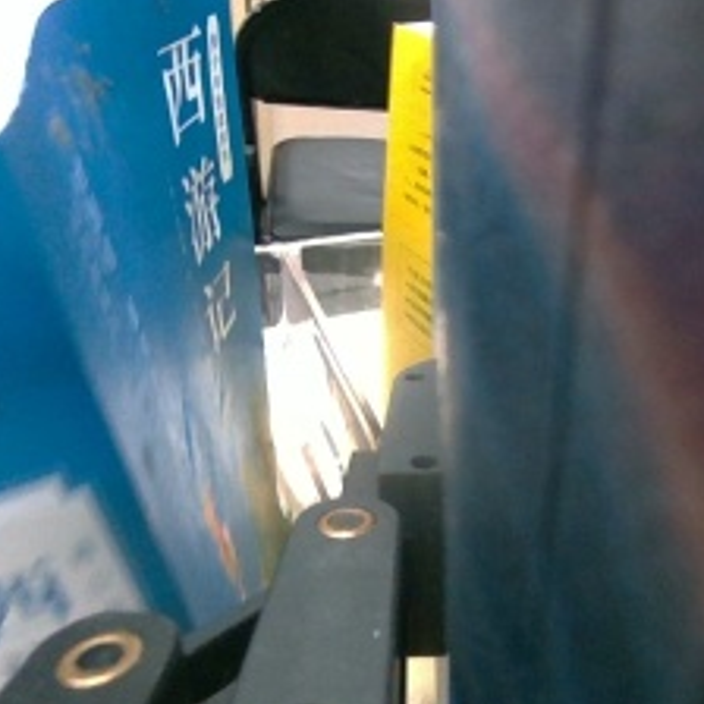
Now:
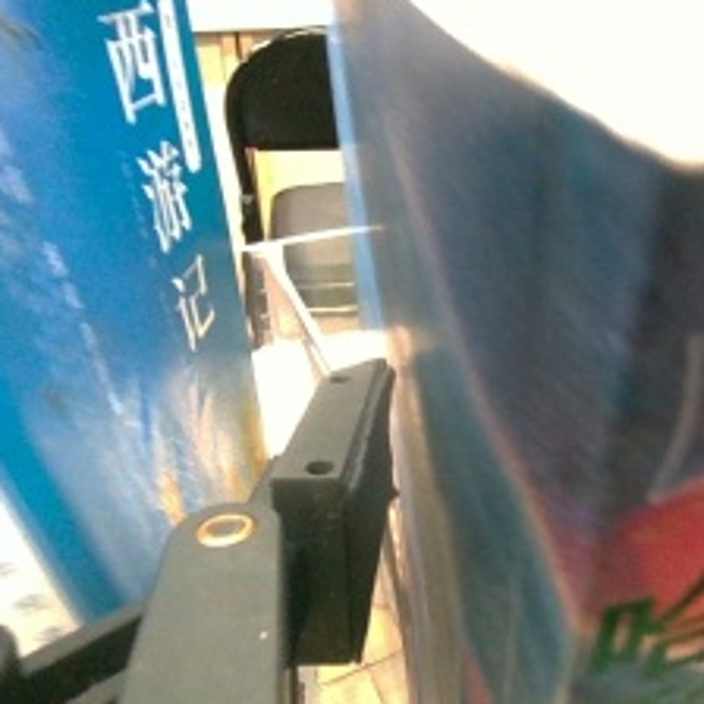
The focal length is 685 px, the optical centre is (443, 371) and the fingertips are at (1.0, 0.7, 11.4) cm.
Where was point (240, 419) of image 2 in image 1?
[251, 410]
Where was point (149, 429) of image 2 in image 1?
[191, 445]
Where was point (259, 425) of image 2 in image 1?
[266, 414]
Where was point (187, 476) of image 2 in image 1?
[216, 481]
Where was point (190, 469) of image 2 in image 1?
[218, 473]
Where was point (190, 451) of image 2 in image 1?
[216, 454]
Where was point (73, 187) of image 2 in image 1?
[137, 225]
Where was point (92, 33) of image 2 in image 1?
[153, 68]
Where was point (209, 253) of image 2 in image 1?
[234, 256]
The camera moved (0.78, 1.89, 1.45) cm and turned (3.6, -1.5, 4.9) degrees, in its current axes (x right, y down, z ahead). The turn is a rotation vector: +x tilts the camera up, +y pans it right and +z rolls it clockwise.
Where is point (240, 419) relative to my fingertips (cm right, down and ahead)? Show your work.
Same point in image 1: (251, 410)
Lens distortion: small
Corrected for the turn = (251, 410) rotated by (-3.6, 1.5, -4.9) degrees = (275, 468)
Disparity in y = 468 - 419 = 49 px
Pixels from centre = 468 - 371 = 97 px
Depth = (focal length * move down - pixels from centre * move ahead) / disparity = (685 * 1.89 - 97 * 1.45) / 49 = (1294.65 - 140.65) / 49 = 1154 / 49 = 23.6 cm
Right of the camera = (x - centre x) * depth / focal length = (240 - 443) * 23.6 / 685 = -7.0 cm
Down from the camera = (y - centre y) * depth / focal length = (419 - 371) * 23.6 / 685 = 1.7 cm
From the fingertips = (right, down, depth) - fingertips = (-7.0, 1.7, 23.6) - (1.0, 0.7, 11.4) = (-8.0, 1.0, 12.2) cm
Is that point where the fingertips would close? no
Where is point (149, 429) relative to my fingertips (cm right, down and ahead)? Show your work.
Same point in image 1: (191, 445)
Lens distortion: small
Corrected for the turn = (191, 445) rotated by (-3.6, 1.5, -4.9) degrees = (218, 509)
Disparity in y = 509 - 429 = 80 px
Pixels from centre = 509 - 371 = 138 px
Depth = (focal length * move down - pixels from centre * move ahead) / disparity = (685 * 1.89 - 138 * 1.45) / 80 = (1294.65 - 200.1) / 80 = 1094.55 / 80 = 13.7 cm
Right of the camera = (x - centre x) * depth / focal length = (149 - 443) * 13.7 / 685 = -5.9 cm
Down from the camera = (y - centre y) * depth / focal length = (429 - 371) * 13.7 / 685 = 1.2 cm
From the fingertips = (right, down, depth) - fingertips = (-5.9, 1.2, 13.7) - (1.0, 0.7, 11.4) = (-6.9, 0.5, 2.3) cm
Is that point where the fingertips would close? no
